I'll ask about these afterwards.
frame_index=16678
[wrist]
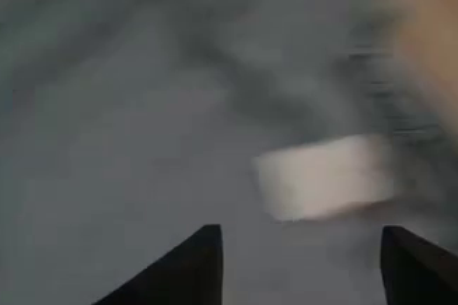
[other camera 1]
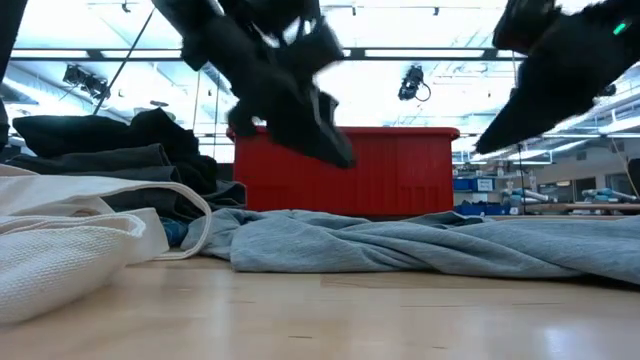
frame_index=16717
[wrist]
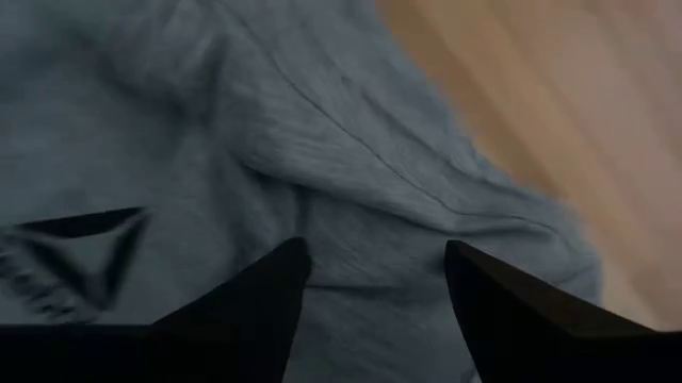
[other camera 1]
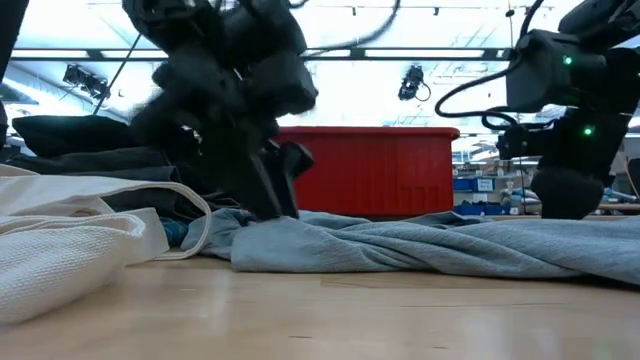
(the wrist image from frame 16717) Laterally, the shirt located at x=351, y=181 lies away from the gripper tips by 0.007 metres to the left.
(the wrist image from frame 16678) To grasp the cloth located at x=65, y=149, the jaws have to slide left.
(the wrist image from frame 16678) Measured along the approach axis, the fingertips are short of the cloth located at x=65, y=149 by 0.124 metres.
